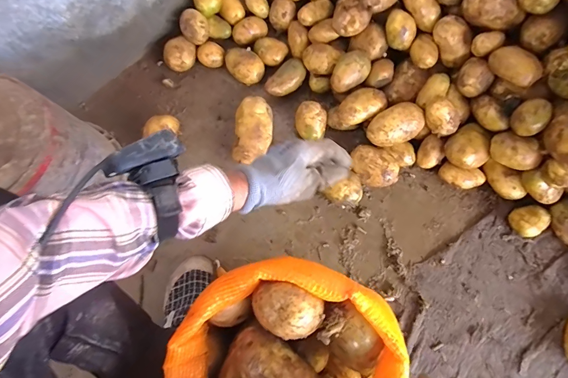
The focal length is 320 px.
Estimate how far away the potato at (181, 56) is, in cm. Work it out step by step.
Edge pixels: (179, 35), (179, 72)
Actual size ≈ 8.6 cm
Apparent size = 72 - 35 = 37 px
Distance from the camera = focal length * actual size / apparent size = 320 * 8.6 / 37 = 74.4 cm
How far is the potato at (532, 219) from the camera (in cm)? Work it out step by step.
Edge pixels: (507, 220), (551, 220)
Actual size ≈ 8.4 cm
Apparent size = 551 - 507 = 44 px
Distance from the camera = focal length * actual size / apparent size = 320 * 8.4 / 44 = 61.1 cm
